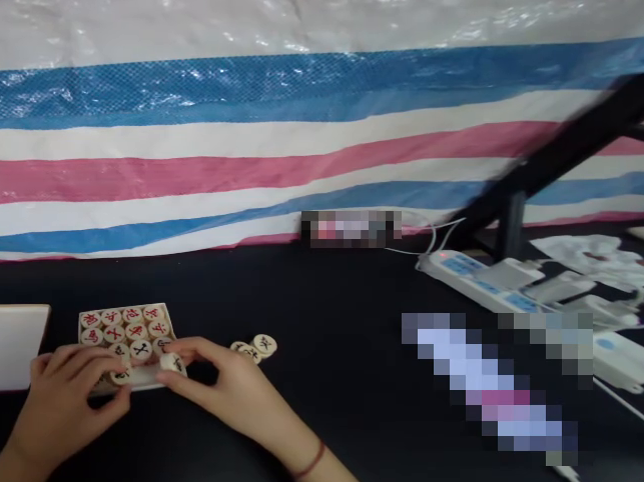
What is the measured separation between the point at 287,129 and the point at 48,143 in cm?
25.0

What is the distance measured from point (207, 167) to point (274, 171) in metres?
0.09

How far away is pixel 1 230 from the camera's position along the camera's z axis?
0.879 ft

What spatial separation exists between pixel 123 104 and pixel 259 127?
0.481ft

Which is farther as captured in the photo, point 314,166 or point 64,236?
point 314,166

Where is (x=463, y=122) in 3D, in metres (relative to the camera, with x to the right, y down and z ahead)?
(0.160, -0.197, 0.514)

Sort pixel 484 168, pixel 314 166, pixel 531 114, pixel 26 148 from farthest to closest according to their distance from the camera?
pixel 484 168, pixel 531 114, pixel 314 166, pixel 26 148

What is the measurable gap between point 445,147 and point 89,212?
1.653ft

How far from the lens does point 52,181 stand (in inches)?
10.54

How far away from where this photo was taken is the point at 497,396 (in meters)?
0.56

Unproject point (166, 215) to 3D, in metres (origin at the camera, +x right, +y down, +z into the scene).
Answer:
(-0.175, -0.035, 0.383)

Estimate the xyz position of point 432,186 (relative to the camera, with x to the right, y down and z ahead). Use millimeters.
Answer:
(161, -121, 675)

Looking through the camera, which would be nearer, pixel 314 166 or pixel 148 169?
pixel 148 169

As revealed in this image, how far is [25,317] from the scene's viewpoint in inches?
12.31

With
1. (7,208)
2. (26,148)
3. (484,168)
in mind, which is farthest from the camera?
(484,168)

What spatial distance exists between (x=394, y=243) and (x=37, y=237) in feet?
2.12

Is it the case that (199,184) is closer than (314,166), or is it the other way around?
(199,184)

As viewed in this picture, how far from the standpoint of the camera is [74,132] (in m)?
0.23

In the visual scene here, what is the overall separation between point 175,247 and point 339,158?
287mm

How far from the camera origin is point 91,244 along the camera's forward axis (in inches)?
14.36

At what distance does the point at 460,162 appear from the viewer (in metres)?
0.63

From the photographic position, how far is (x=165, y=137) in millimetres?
280

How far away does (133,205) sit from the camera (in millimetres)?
342
